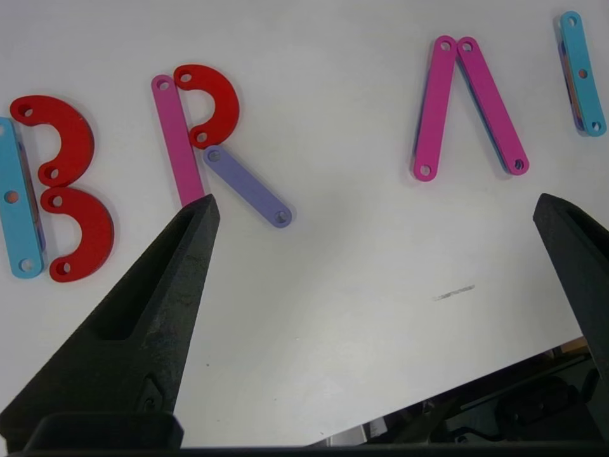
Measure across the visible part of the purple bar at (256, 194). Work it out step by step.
Actual size ≈ 8.9 cm
Edges: (207, 148), (288, 224)
Size in pixels = √((288 - 207)² + (224 - 148)²) = 111 px
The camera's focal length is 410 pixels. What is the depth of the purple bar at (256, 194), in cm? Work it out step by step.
Distance from the camera = focal length × actual size / size in pixels = 410 × 8.9 / 111 = 32.9 cm
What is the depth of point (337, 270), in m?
0.33
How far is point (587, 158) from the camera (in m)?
0.38
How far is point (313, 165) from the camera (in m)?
0.34
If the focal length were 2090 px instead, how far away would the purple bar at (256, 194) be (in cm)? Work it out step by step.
Distance from the camera = focal length × actual size / size in pixels = 2090 × 8.9 / 111 = 167.6 cm
